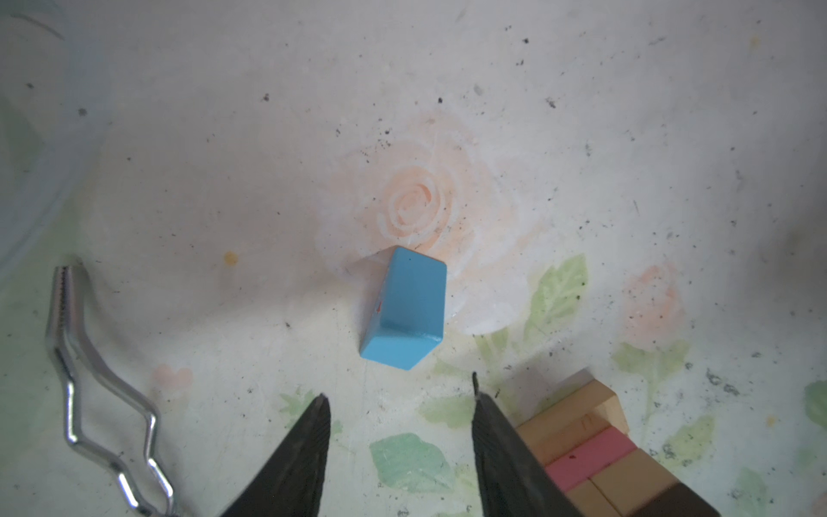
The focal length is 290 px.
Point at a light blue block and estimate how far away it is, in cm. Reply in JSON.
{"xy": [403, 334], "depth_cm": 12.2}
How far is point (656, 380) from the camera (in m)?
0.18
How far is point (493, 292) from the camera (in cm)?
15.4
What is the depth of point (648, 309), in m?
0.17
